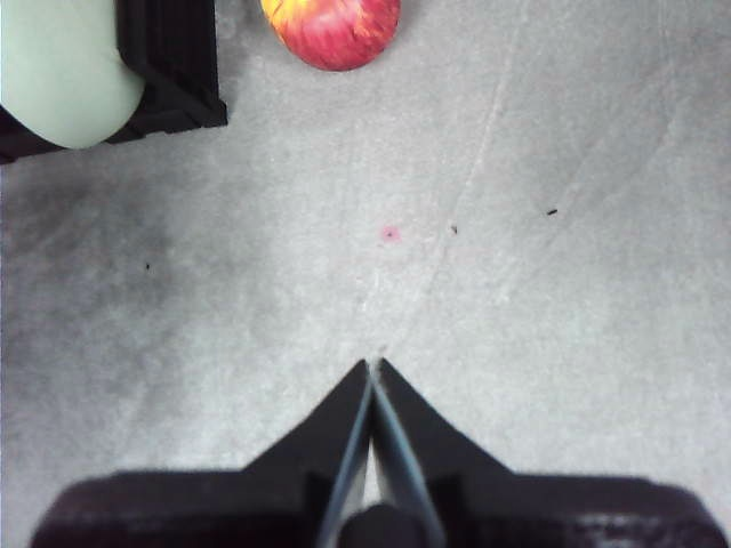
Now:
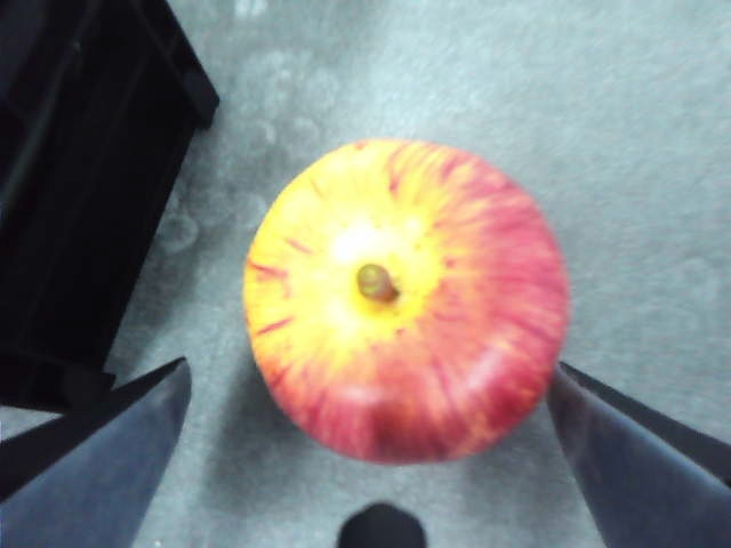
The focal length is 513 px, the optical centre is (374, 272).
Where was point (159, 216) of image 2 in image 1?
[214, 25]
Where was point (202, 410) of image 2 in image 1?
[271, 103]
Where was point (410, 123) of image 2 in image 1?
out of view
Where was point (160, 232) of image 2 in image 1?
[218, 33]
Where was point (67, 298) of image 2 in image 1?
[194, 59]
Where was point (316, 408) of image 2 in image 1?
[305, 32]
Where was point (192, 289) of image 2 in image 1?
[244, 53]
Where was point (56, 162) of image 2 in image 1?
out of view
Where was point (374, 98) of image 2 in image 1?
out of view
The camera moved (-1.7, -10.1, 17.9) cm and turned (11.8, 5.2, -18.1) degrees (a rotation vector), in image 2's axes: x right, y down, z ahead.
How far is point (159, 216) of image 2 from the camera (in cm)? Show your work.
Match in image 1: (214, 25)
Lens distortion: small
Corrected for the turn = (214, 25) rotated by (-11.8, -5.2, 18.1) degrees = (242, 98)
Disparity in y = 98 − 216 = -118 px
Pixels from centre = 98 − 272 = -174 px
Depth = (focal length × move down − pixels from centre × move ahead) / disparity = (513 × (-10.1) − (-174) × 17.9) / (-118) = (-5181.3 − (-3114.6)) / (-118) = -2066.7 / (-118) = 17.5 cm
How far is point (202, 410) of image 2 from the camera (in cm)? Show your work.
Match in image 1: (271, 103)
Lens distortion: small
Corrected for the turn = (271, 103) rotated by (-11.8, -5.2, 18.1) degrees = (269, 181)
Disparity in y = 181 − 410 = -229 px
Pixels from centre = 181 − 272 = -91 px
Depth = (focal length × move down − pixels from centre × move ahead) / disparity = (513 × (-10.1) − (-91) × 17.9) / (-229) = (-5181.3 − (-1628.9)) / (-229) = -3552.4 / (-229) = 15.5 cm
